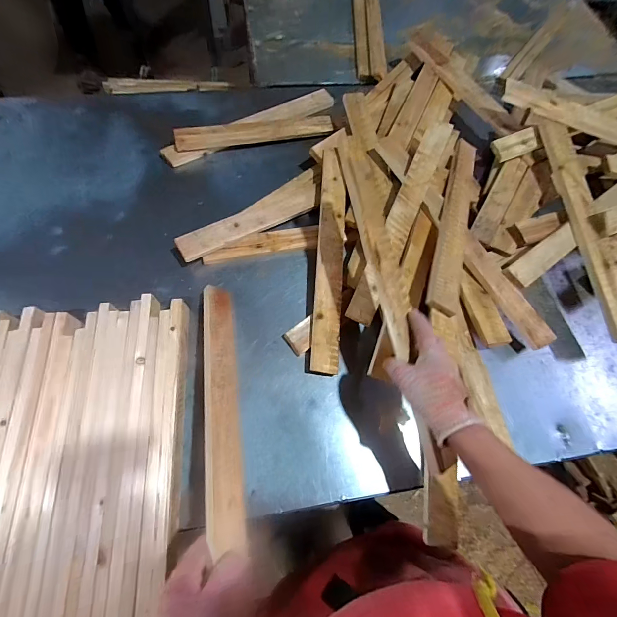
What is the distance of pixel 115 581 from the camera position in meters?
0.45

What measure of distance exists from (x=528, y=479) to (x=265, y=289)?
51.2cm

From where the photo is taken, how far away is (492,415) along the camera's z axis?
0.60 m

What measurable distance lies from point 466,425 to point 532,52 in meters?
1.33

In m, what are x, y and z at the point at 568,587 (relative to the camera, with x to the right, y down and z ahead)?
(0.219, 0.235, 0.285)

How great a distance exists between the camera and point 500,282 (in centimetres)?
66.1

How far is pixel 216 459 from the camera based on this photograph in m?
0.46

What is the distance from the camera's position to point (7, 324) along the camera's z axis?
0.58 meters

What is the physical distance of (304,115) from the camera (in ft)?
2.92

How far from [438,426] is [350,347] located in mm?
237

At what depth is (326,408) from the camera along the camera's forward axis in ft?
1.97

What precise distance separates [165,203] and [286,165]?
1.040 feet

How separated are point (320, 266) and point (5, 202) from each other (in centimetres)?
68.9

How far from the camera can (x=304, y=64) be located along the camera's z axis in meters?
1.00

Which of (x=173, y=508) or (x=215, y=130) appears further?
(x=215, y=130)

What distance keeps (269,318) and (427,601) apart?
1.616ft

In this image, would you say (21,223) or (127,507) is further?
(21,223)

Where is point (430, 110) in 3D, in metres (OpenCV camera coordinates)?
(0.307, -0.500, 0.852)

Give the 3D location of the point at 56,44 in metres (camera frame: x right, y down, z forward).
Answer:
(-1.302, -1.360, 1.741)

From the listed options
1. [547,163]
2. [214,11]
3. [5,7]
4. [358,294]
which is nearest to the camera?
[358,294]

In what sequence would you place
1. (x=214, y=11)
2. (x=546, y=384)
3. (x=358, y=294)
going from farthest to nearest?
1. (x=214, y=11)
2. (x=546, y=384)
3. (x=358, y=294)

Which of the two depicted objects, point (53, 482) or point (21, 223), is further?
point (21, 223)

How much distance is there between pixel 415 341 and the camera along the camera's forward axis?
0.50m
